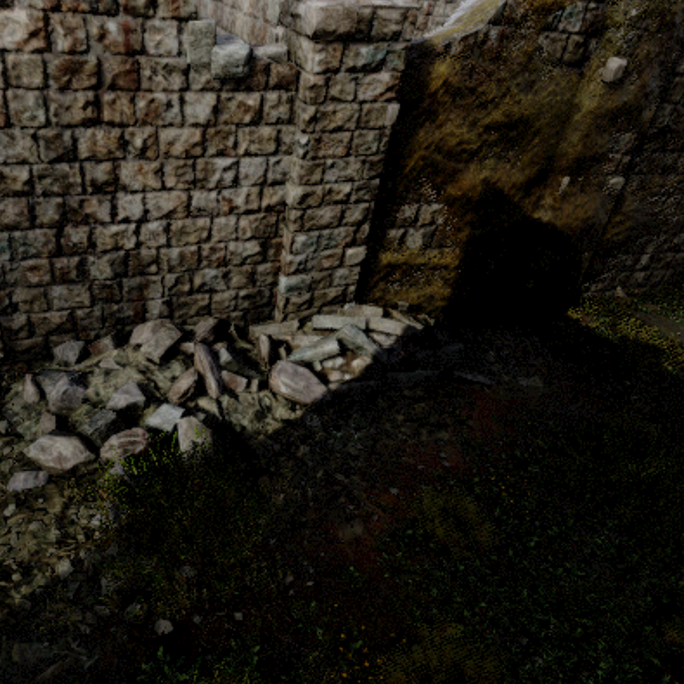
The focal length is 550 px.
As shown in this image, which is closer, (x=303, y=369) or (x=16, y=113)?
(x=16, y=113)

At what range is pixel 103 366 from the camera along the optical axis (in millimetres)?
7324

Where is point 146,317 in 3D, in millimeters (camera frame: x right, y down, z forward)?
(-2969, -374, 7996)

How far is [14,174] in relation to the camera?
6.10m

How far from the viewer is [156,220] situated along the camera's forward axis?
716cm

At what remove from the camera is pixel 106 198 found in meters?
6.71

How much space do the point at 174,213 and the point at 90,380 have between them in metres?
2.54

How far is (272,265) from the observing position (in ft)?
27.6

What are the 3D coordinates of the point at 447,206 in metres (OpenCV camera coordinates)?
(1.62, -2.19, 9.06)

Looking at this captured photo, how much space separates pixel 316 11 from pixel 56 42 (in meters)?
2.91

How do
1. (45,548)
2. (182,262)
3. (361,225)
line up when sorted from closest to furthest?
(45,548) → (182,262) → (361,225)

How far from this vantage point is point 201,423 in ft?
21.9

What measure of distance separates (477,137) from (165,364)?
569 cm

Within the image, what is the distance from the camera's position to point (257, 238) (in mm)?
7986

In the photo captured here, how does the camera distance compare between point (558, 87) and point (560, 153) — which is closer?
point (558, 87)

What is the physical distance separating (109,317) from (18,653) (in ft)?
14.4

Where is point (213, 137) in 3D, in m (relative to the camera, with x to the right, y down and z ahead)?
(-1.67, -2.64, 6.84)

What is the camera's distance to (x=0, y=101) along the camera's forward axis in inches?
221

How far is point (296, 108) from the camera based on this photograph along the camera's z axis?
279 inches

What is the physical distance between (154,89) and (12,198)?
7.19 feet

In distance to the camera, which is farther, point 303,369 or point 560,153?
point 560,153

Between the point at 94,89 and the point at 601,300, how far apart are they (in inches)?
408

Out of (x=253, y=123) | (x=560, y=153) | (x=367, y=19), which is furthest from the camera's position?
(x=560, y=153)
